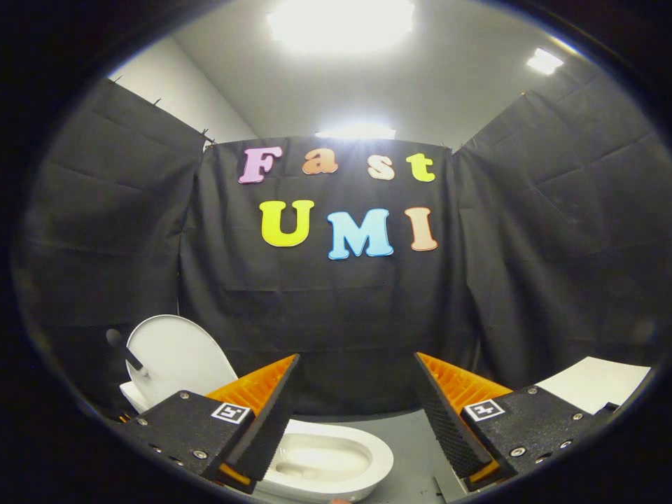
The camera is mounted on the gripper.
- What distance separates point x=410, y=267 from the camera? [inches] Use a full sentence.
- Point x=410, y=267 is at a depth of 46.5 inches.
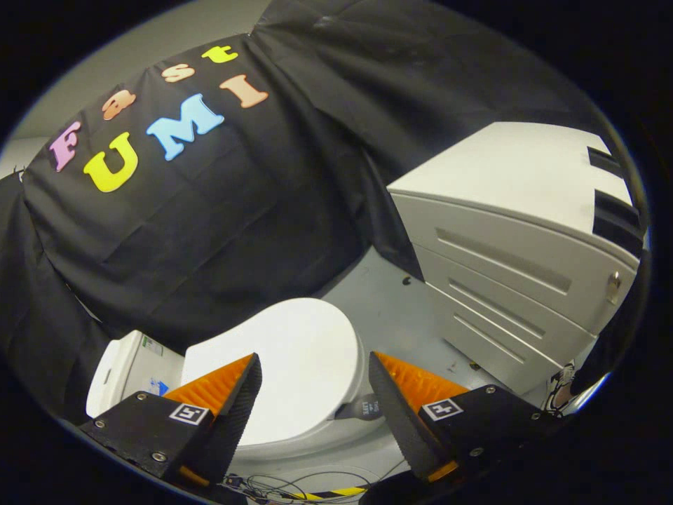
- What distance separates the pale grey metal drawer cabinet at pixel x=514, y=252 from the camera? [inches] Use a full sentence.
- The pale grey metal drawer cabinet at pixel x=514, y=252 is at a depth of 8.2 inches.
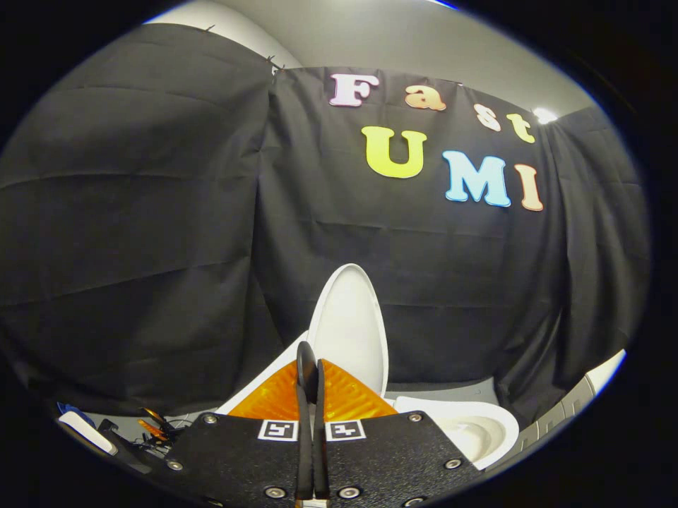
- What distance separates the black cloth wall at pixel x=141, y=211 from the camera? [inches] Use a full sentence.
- The black cloth wall at pixel x=141, y=211 is at a depth of 20.2 inches.
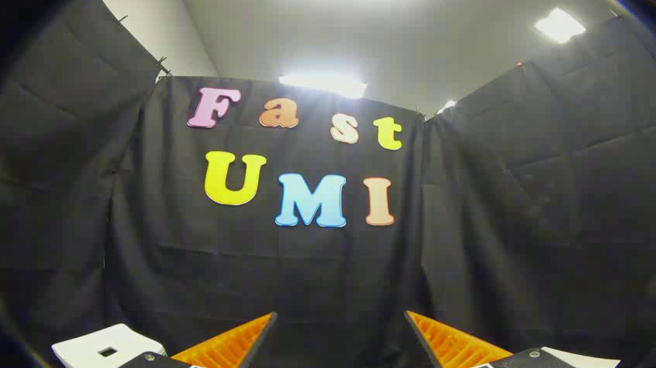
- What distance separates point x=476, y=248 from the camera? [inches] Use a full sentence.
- Point x=476, y=248 is at a depth of 33.2 inches.
